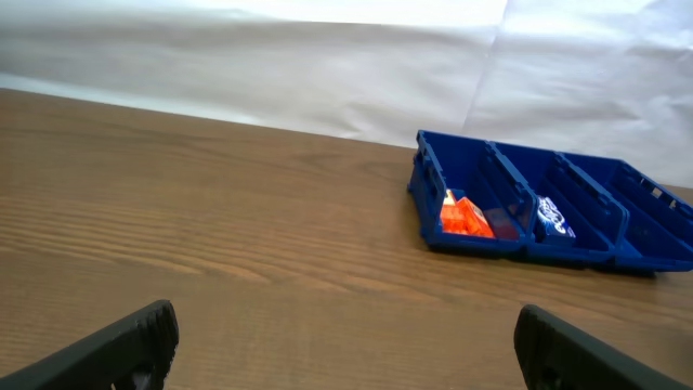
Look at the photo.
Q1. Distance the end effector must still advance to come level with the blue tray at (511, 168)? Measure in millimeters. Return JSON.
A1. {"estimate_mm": 314}

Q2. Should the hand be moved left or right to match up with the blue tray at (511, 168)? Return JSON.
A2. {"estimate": "right"}

